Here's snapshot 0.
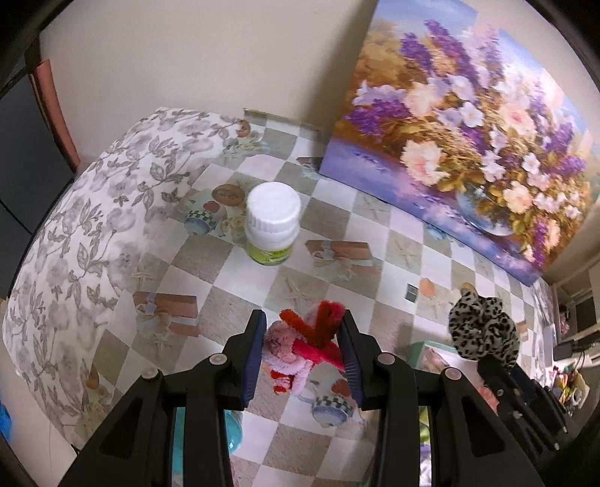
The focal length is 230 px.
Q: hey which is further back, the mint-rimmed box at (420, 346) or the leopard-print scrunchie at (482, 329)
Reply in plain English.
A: Out of the mint-rimmed box at (420, 346) and the leopard-print scrunchie at (482, 329), the one further from the camera is the mint-rimmed box.
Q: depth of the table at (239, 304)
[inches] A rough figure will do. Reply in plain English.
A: From the look of it, the table at (239, 304) is 10 inches from the camera.
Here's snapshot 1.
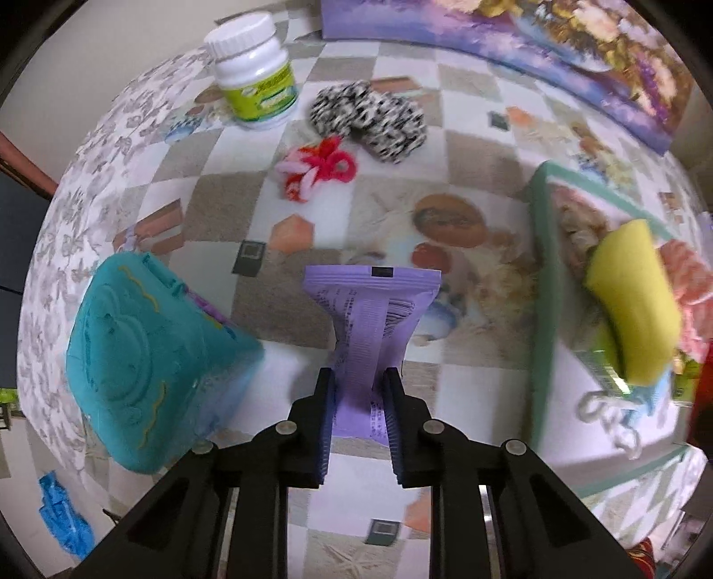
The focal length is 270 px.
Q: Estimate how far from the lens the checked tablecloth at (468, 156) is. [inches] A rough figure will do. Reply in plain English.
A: The range from the camera to the checked tablecloth at (468, 156) is 7 inches.
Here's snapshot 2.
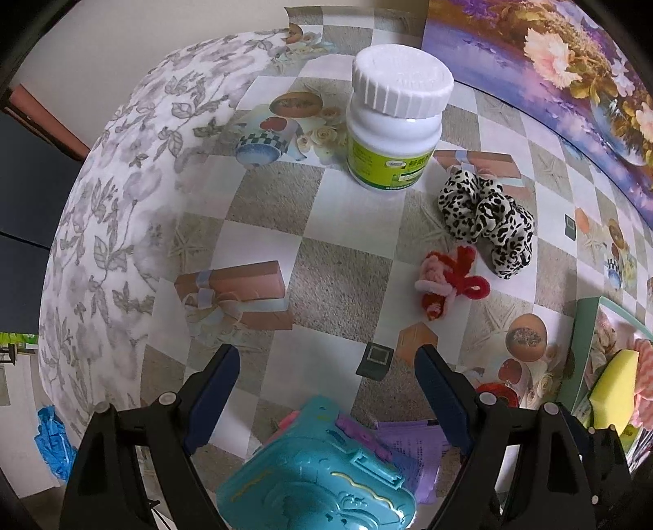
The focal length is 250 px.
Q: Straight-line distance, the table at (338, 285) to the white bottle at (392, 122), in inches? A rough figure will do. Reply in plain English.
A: As the crow flies, the table at (338, 285) to the white bottle at (392, 122) is 4 inches.
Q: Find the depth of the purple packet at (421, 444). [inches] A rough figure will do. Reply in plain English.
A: The camera's distance to the purple packet at (421, 444) comes out to 5 inches.
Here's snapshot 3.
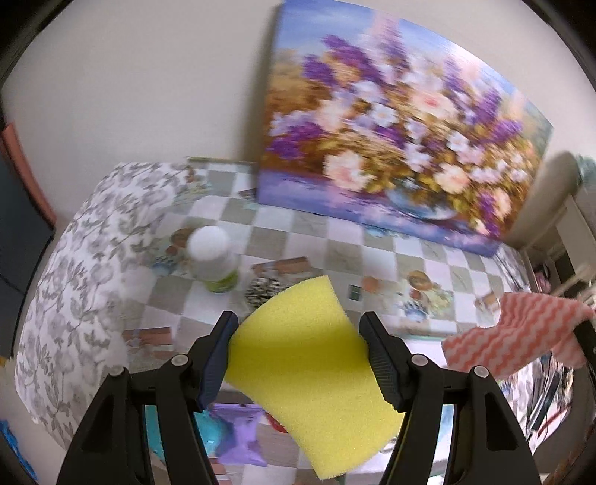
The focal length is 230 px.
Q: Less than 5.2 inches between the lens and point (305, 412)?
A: Yes
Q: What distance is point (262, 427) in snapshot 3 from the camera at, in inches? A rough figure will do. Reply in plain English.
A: From the lens, point (262, 427) in snapshot 3 is about 9 inches away.
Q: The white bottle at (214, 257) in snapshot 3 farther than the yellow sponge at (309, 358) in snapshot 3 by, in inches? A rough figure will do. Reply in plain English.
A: The difference in camera distance, the white bottle at (214, 257) in snapshot 3 minus the yellow sponge at (309, 358) in snapshot 3, is 6 inches.
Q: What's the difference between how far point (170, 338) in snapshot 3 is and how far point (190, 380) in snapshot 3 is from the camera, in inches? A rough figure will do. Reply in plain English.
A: Seen from the camera, point (170, 338) in snapshot 3 lies further off than point (190, 380) in snapshot 3 by about 8 inches.
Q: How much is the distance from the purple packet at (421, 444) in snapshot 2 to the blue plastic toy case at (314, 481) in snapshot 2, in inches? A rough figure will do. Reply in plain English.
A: The purple packet at (421, 444) in snapshot 2 and the blue plastic toy case at (314, 481) in snapshot 2 sit about 3 inches from each other.
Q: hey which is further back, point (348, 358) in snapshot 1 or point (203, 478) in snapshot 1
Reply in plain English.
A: As for point (348, 358) in snapshot 1 and point (203, 478) in snapshot 1, the farther away is point (348, 358) in snapshot 1.
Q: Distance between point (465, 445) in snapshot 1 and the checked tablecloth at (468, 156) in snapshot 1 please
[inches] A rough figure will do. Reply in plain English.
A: The straight-line distance between point (465, 445) in snapshot 1 and the checked tablecloth at (468, 156) in snapshot 1 is 8 inches.
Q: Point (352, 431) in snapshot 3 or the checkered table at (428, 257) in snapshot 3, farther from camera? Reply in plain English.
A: As for point (352, 431) in snapshot 3 and the checkered table at (428, 257) in snapshot 3, the farther away is the checkered table at (428, 257) in snapshot 3.
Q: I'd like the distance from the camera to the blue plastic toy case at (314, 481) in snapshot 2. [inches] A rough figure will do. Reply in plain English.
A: The distance from the camera to the blue plastic toy case at (314, 481) in snapshot 2 is 3 inches.
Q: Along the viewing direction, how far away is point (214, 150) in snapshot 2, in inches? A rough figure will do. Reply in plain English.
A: The distance between the lens and point (214, 150) in snapshot 2 is 8 inches.
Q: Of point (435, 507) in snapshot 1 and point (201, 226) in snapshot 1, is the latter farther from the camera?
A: Yes
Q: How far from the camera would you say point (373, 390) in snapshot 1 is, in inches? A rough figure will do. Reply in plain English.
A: Point (373, 390) in snapshot 1 appears at a camera distance of 5 inches.
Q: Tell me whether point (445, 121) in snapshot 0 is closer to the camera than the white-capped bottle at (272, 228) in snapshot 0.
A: No
